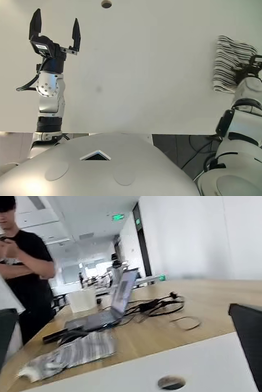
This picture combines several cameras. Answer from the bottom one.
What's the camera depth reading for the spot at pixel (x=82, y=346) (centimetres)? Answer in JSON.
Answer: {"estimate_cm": 61.7}
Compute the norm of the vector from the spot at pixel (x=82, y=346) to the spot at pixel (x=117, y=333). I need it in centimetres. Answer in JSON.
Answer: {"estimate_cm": 14.5}
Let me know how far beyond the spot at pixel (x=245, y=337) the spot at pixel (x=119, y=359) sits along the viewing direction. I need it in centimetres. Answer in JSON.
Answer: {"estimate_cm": 43.5}
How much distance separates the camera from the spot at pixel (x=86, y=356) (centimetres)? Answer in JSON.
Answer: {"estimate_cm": 55.3}
